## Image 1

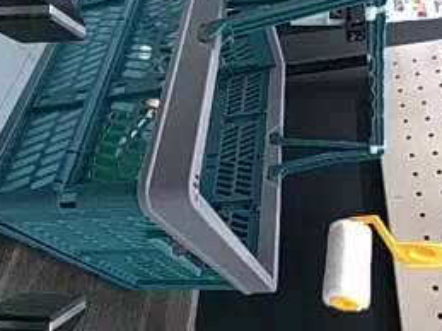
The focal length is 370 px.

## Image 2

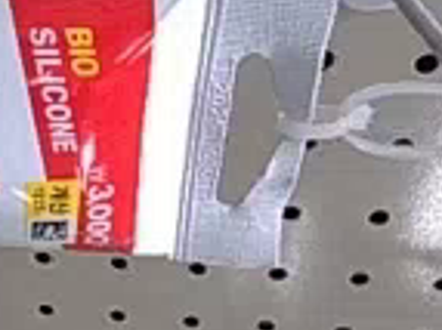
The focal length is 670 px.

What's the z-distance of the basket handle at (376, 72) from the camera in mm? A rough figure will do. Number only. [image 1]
272
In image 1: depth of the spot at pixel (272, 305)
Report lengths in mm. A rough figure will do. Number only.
457
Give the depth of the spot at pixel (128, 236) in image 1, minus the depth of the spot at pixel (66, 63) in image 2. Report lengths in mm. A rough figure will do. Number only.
167
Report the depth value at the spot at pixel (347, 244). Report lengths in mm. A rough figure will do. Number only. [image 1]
339
